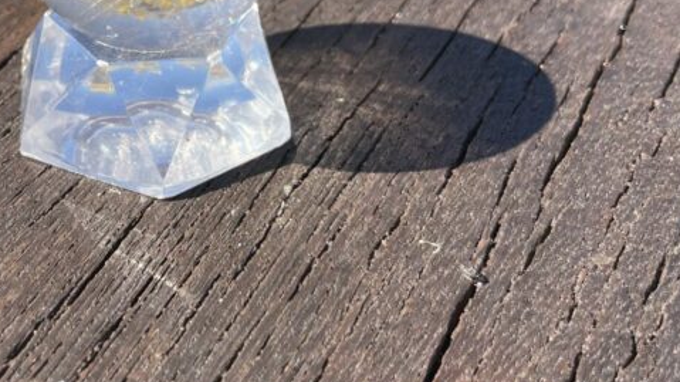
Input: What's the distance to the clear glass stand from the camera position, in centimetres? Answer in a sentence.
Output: The distance between the lens and the clear glass stand is 18.2 cm.
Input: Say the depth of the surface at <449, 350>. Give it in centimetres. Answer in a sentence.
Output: The surface at <449, 350> lies at roughly 16.2 cm from the camera.
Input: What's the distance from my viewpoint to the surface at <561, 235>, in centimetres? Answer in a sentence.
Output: The surface at <561, 235> has a depth from the camera of 17.3 cm.
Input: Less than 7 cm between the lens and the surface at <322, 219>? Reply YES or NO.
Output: NO
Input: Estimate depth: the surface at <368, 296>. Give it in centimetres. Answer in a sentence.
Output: The surface at <368, 296> sits 16.6 cm from the camera.
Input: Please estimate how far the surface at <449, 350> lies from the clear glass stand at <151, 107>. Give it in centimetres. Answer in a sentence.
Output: Measured point to point, the surface at <449, 350> and the clear glass stand at <151, 107> are 3.7 cm apart.
